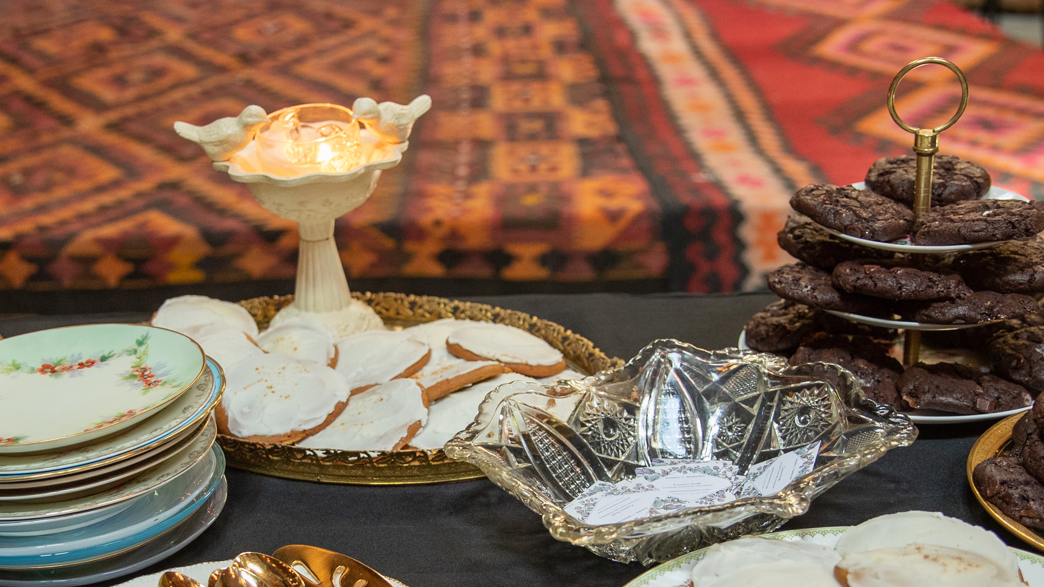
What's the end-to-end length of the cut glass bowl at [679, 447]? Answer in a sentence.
My estimate is 28.9 centimeters.

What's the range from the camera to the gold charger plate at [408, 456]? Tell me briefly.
Estimated at 111.3 centimeters.

